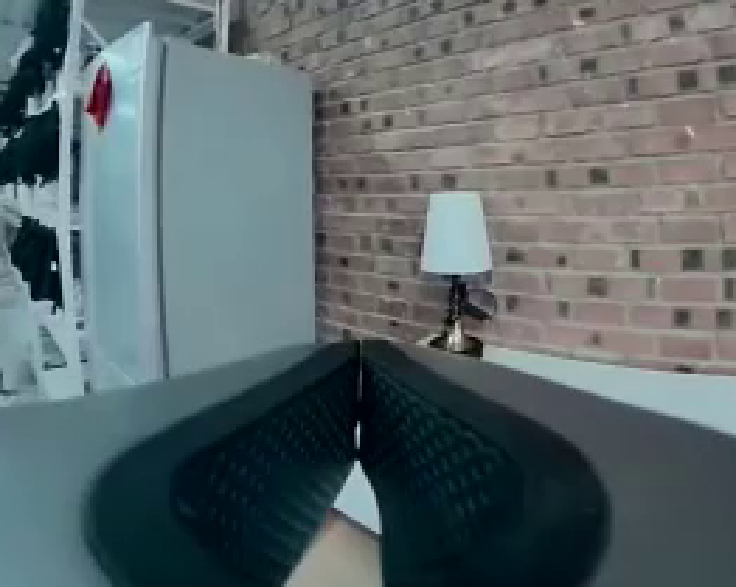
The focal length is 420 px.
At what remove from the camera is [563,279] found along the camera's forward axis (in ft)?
3.024

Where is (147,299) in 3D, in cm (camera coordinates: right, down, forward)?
(-49.6, 3.5, 93.0)

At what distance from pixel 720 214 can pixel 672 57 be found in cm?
32.3

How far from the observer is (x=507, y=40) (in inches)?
32.85

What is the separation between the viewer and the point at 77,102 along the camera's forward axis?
1.108m

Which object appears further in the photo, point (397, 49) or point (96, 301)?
point (96, 301)

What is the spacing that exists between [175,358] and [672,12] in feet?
4.401

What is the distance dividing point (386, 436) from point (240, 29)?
179.1 cm

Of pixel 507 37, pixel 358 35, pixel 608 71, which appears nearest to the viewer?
pixel 608 71

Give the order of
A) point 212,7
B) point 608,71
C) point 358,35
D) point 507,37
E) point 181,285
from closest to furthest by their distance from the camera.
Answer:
point 608,71
point 507,37
point 181,285
point 358,35
point 212,7

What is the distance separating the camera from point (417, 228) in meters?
1.132

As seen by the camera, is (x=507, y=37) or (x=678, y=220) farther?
(x=507, y=37)

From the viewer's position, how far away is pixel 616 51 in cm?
70.1

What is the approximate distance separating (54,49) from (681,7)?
175.4 cm

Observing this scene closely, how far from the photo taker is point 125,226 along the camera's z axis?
92.2cm

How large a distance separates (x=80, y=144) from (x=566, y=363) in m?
1.492

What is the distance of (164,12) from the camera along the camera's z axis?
1306 millimetres

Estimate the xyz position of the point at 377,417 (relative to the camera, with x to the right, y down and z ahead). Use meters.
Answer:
(0.003, 0.032, 0.116)

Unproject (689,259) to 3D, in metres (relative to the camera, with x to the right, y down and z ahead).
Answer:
(0.632, -0.024, 0.745)

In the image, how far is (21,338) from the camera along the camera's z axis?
1.980m

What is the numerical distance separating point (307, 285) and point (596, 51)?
1007 millimetres

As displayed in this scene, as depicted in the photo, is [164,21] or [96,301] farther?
[164,21]

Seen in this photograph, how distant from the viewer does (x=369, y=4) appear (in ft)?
3.386
